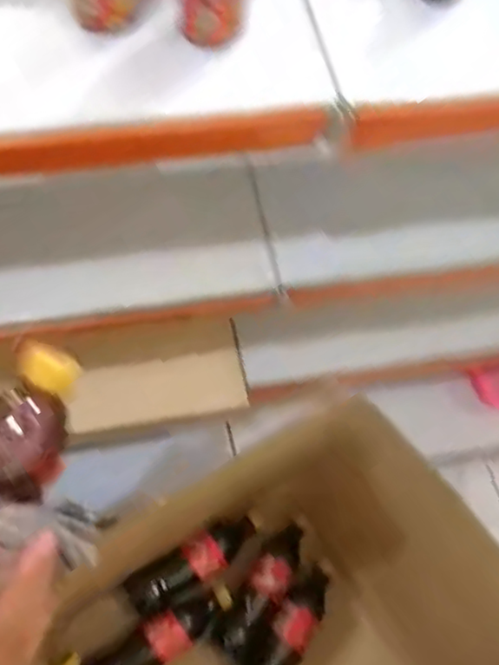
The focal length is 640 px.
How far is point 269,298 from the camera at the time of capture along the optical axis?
795mm

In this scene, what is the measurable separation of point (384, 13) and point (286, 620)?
72.2 centimetres

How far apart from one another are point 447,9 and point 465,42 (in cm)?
3.6

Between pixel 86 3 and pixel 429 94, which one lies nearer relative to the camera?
pixel 86 3

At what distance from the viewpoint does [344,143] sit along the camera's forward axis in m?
0.51

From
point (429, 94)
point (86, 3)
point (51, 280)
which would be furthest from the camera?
point (51, 280)

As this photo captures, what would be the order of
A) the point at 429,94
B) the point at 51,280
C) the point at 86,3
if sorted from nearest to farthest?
1. the point at 86,3
2. the point at 429,94
3. the point at 51,280

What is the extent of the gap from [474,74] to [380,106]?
0.348 ft

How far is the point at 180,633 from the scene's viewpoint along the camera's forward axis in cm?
84.8

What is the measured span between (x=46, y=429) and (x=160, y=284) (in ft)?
1.60

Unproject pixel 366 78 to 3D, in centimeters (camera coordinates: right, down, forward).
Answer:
(9.4, -20.6, 52.7)

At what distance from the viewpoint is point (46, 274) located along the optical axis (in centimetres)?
77.5

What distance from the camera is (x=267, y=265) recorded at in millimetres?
786

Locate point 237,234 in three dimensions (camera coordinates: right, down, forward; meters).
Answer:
(-0.018, -0.131, 0.858)

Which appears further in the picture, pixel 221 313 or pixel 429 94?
pixel 221 313

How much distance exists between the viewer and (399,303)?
1.06 metres

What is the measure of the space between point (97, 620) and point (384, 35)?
77.3 centimetres

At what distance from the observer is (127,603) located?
0.86 m

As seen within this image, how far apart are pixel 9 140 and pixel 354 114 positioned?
0.26 metres

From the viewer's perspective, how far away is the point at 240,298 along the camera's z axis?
781 mm

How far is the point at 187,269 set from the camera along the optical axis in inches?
31.60

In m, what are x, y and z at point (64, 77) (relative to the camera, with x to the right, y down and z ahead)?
(-0.185, -0.253, 0.623)

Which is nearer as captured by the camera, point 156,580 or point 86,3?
point 86,3
